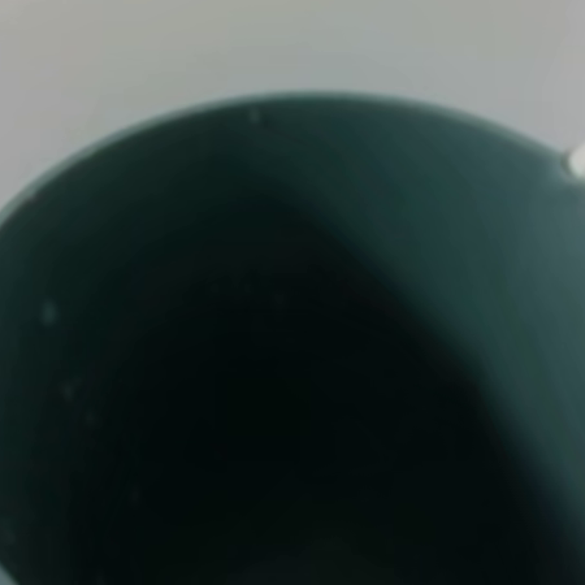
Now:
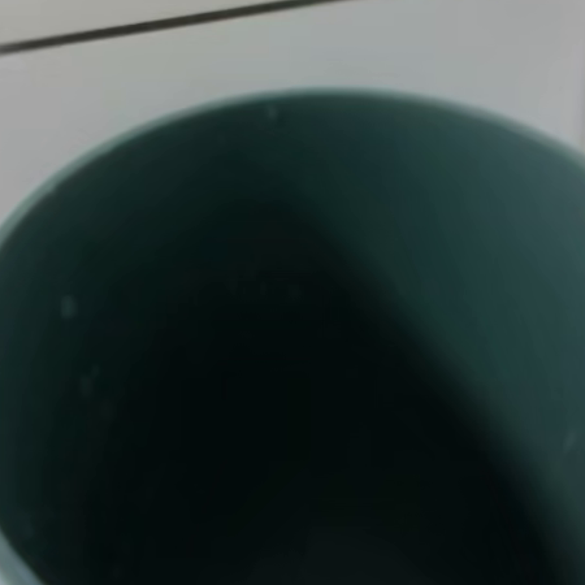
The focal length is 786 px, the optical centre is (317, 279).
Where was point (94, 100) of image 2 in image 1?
[158, 27]
